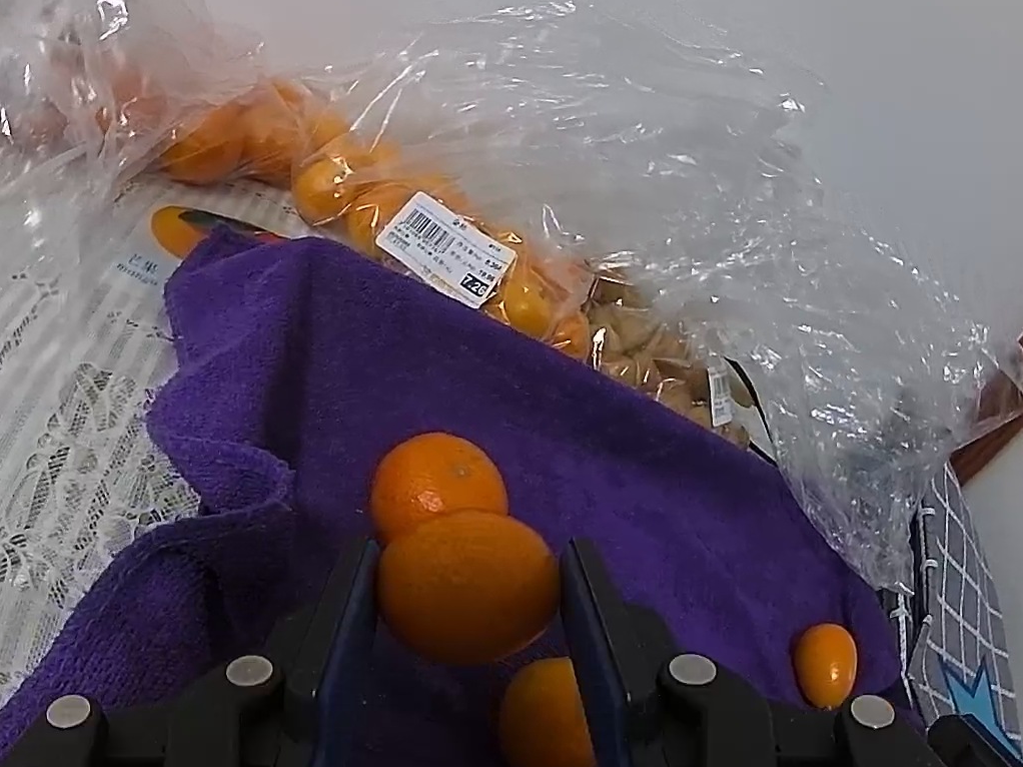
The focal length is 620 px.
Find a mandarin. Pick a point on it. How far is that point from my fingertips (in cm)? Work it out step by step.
Where the fingertips would meet: at (467, 558), depth ≈ 13.1 cm
Mandarin: at (434, 478), depth ≈ 16.7 cm
Forward = object depth − fingertip depth = 16.7 − 13.1 = 3.6 cm
Right of the fingertips ≈ -0.9 cm
Down from the fingertips ≈ -1.3 cm
Total distance = √(forward² + right² + down²) = √(3.6² + (-0.9)² + (-1.3)²) = 3.9 cm
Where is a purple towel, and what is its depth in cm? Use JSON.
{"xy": [318, 384], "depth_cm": 19.2}
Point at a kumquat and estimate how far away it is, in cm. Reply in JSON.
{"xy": [825, 663], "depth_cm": 22.7}
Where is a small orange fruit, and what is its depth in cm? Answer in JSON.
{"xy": [464, 573], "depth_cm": 10.8}
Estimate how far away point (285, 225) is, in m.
0.269
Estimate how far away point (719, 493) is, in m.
0.286
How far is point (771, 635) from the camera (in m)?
0.250
